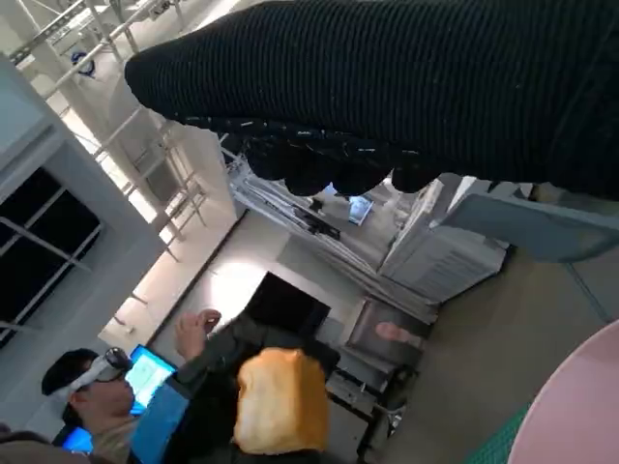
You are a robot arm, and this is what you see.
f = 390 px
<question>What depth does the camera see the glove located at (406, 98) at (centimetres)?</question>
<answer>7.5</answer>
<question>What depth does the camera see the surface at (295, 82) at (centimetres)?</question>
<answer>8.2</answer>
<question>What depth does the camera see the surface at (417, 85) at (centimetres)?</question>
<answer>7.4</answer>
<question>What depth does the camera see the surface at (526, 32) at (centimetres)?</question>
<answer>6.4</answer>
<question>What depth does the camera see the surface at (595, 420) at (centimetres)?</question>
<answer>22.9</answer>
<question>What depth does the camera see the surface at (486, 73) at (centimetres)?</question>
<answer>6.8</answer>
<question>Let me check the distance from the glove located at (406, 98) to the surface at (526, 32). [centimetres]</question>
<answer>2.2</answer>
